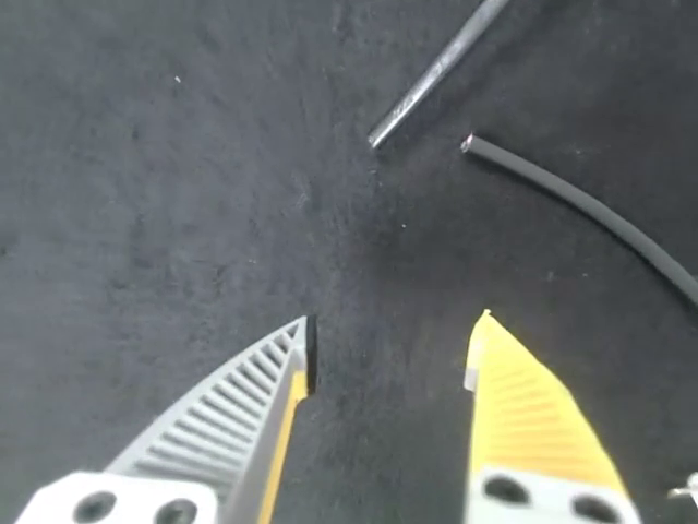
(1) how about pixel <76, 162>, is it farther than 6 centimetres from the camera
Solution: Yes
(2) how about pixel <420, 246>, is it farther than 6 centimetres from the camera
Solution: Yes
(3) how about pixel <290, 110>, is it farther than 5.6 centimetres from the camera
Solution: Yes
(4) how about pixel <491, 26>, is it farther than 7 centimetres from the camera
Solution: Yes
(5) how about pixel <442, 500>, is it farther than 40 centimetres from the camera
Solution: No
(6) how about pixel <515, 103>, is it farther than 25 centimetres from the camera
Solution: No
